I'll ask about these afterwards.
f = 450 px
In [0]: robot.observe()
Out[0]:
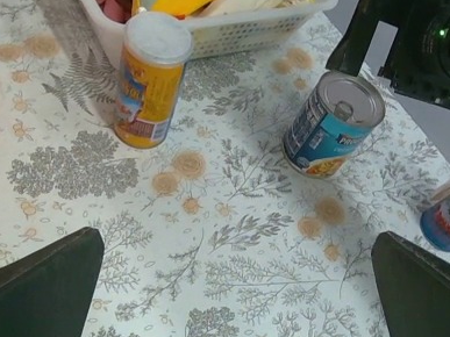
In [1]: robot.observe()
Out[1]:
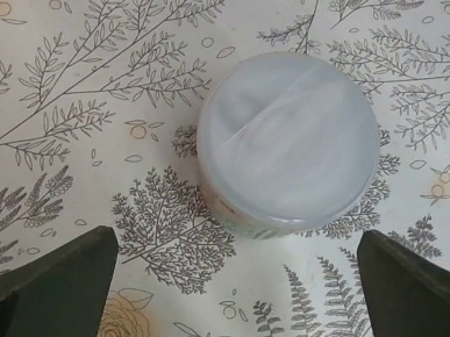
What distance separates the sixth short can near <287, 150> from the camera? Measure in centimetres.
roughly 16.1 centimetres
